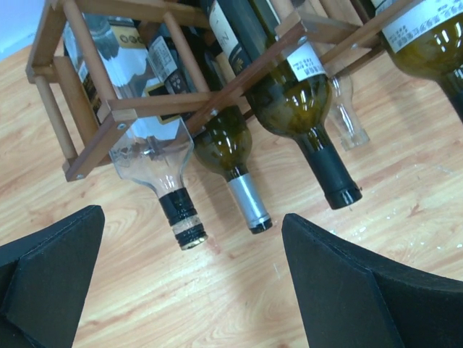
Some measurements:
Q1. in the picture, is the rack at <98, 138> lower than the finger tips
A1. no

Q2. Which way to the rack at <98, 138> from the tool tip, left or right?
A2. left

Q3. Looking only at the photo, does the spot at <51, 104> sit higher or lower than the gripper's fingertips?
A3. higher

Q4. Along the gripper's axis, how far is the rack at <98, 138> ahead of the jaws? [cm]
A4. about 10.1 cm

